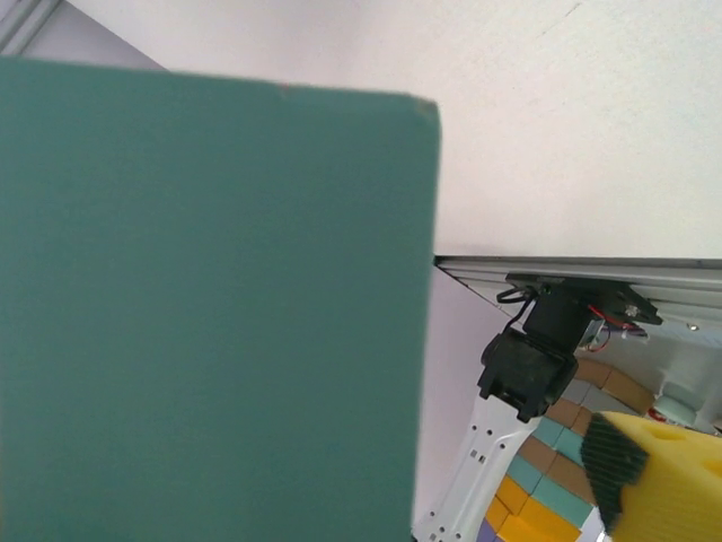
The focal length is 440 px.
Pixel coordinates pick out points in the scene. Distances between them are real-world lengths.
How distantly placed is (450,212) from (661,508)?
47.3 centimetres

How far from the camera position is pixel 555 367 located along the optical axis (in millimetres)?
480

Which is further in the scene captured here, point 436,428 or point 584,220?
point 436,428

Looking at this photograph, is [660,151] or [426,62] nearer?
[660,151]

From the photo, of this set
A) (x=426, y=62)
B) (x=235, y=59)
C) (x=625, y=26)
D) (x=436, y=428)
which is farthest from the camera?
(x=436, y=428)

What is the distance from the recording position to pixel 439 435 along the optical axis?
0.829 metres

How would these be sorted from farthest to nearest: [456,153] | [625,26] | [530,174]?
[456,153] → [530,174] → [625,26]

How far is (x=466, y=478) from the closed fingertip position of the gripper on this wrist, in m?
0.466

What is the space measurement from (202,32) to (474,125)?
31.5 cm

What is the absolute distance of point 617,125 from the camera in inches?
9.28

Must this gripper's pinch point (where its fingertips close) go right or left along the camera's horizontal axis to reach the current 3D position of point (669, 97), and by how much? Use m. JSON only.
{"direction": "right", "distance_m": 0.140}

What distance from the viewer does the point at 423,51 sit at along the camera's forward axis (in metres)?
0.275

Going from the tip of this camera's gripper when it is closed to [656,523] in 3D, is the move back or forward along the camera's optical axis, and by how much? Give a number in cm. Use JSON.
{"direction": "back", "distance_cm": 2.1}

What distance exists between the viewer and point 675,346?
0.486 m

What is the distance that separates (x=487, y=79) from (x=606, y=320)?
13.57 inches

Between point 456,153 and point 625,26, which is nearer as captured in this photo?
point 625,26

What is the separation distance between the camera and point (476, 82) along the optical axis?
0.896 feet

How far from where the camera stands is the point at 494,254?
581mm

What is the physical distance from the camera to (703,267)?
1.049 ft

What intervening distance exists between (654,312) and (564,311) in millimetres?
88

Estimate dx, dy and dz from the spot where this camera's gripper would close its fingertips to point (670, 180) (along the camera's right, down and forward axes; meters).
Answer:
(0.175, -0.087, 0.157)

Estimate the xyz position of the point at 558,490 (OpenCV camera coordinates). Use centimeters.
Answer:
(29.4, 33.2, 65.8)

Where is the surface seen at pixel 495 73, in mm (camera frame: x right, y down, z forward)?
(77, -114, 255)

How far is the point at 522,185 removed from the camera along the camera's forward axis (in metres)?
0.361

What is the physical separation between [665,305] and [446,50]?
12.60 inches

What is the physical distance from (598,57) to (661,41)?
2.8 centimetres

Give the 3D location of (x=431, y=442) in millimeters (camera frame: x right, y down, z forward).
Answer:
(128, 324, 828)
